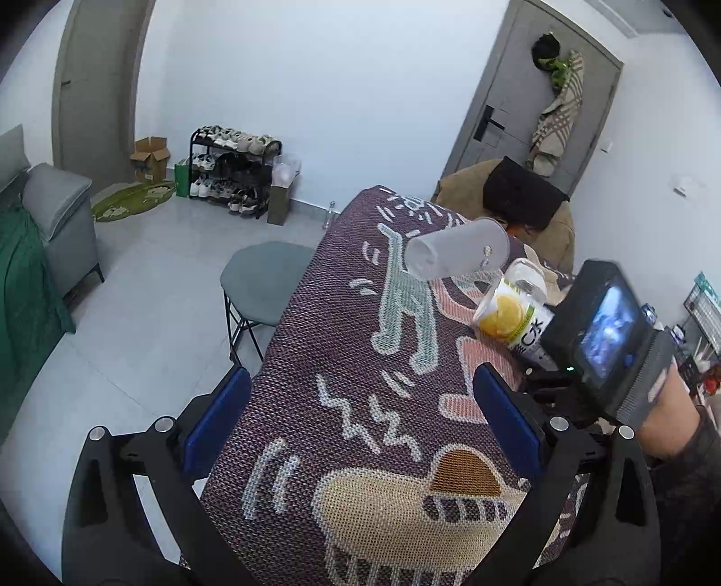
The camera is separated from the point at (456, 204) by 0.982 metres.
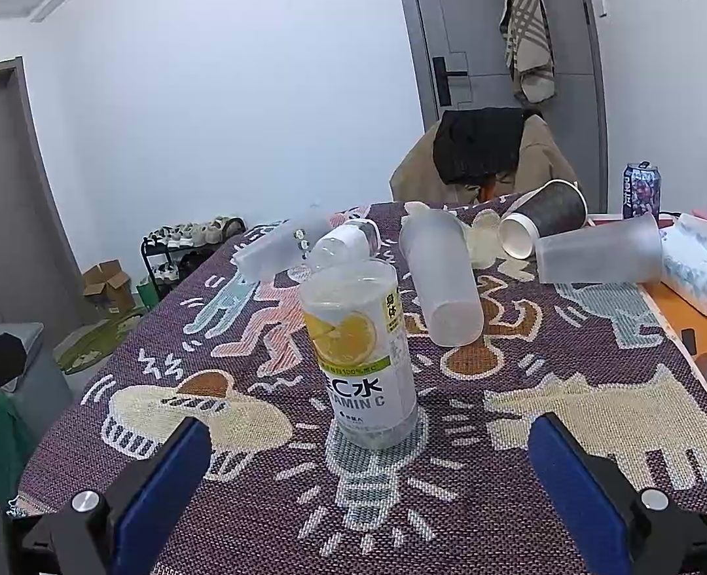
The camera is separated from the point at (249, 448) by 0.306 metres.
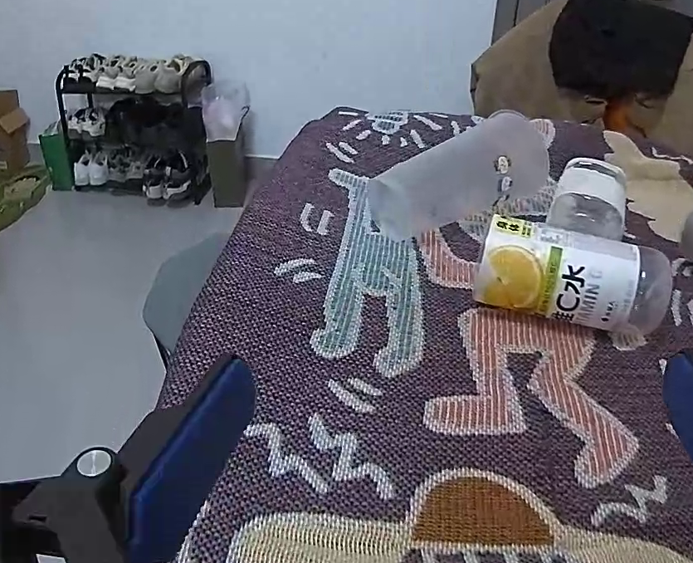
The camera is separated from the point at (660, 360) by 0.300 metres.
